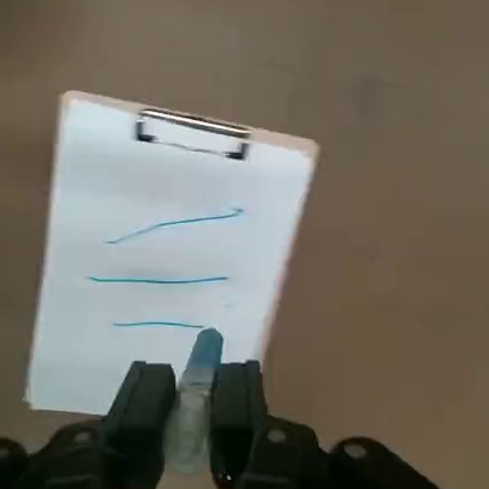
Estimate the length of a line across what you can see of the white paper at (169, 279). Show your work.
Real span ≈ 21.9 cm
Opposite edges: (47, 251), (275, 304)
Span in the image = sqrt((275 - 47)^2 + (304 - 251)^2) = 234 px
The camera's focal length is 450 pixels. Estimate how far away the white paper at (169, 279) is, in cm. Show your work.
Depth = focal length * real span / span in the image = 450 * 21.9 / 234 = 42.1 cm
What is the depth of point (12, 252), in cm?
40.0
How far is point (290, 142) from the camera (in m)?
0.398
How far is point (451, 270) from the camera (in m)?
0.463
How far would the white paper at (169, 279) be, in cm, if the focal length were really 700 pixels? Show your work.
Depth = focal length * real span / span in the image = 700 * 21.9 / 234 = 65.5 cm
